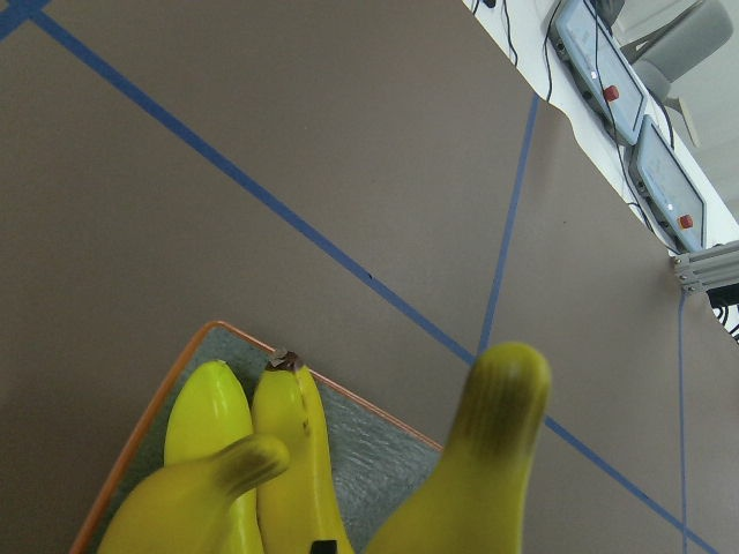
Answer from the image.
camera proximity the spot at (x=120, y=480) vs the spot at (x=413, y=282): The spot at (x=120, y=480)
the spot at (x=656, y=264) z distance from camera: 795mm
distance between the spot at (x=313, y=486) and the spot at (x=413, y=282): 224mm
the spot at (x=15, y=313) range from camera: 254mm
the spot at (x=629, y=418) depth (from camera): 623mm
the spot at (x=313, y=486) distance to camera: 245mm
